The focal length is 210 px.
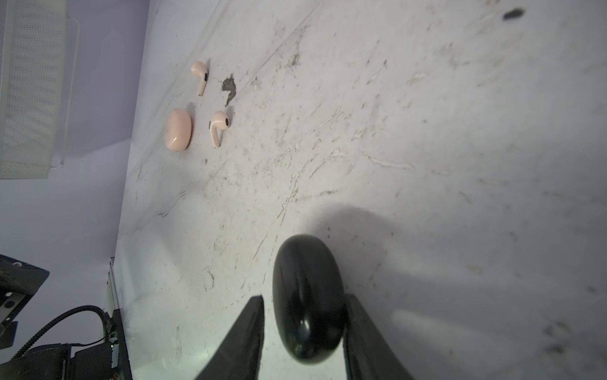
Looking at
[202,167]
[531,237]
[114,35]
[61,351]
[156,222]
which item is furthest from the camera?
[114,35]

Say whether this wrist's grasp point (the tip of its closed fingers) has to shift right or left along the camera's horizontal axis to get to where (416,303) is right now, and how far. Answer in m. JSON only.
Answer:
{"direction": "right", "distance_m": 0.045}

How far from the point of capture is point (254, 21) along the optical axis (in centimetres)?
18.1

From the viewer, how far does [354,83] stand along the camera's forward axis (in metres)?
0.109

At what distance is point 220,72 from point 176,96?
0.470 feet

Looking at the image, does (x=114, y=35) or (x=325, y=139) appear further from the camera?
(x=114, y=35)

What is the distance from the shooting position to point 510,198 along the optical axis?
0.220 ft

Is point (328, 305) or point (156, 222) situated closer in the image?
point (328, 305)

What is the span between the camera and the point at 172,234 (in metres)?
0.276

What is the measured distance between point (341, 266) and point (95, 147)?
0.719 meters

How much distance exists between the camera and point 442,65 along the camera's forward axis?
0.271 feet

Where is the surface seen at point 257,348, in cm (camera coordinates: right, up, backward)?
(-1.7, -6.1, -8.6)

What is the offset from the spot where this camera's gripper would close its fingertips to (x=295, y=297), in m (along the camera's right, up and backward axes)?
(-0.002, 0.010, 0.011)

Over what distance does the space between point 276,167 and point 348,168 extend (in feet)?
0.183

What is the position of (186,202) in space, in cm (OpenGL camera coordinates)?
(-13.5, -1.9, -25.4)

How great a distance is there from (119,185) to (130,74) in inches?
11.02

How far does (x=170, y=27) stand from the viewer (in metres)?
0.375

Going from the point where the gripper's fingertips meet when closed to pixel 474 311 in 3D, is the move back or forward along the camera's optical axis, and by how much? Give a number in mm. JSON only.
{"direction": "back", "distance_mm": 25}

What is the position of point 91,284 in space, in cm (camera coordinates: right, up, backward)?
(-58.9, -26.0, -60.1)

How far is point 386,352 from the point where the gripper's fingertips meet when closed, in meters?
0.041

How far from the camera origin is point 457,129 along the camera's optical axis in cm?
7.8

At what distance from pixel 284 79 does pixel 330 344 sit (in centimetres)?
14.3

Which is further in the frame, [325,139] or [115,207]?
[115,207]

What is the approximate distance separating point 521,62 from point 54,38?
641 mm

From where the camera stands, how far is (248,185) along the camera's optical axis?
6.57 inches

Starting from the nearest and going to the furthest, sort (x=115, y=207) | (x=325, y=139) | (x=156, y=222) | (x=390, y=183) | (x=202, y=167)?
(x=390, y=183) → (x=325, y=139) → (x=202, y=167) → (x=156, y=222) → (x=115, y=207)

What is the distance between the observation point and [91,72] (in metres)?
0.518
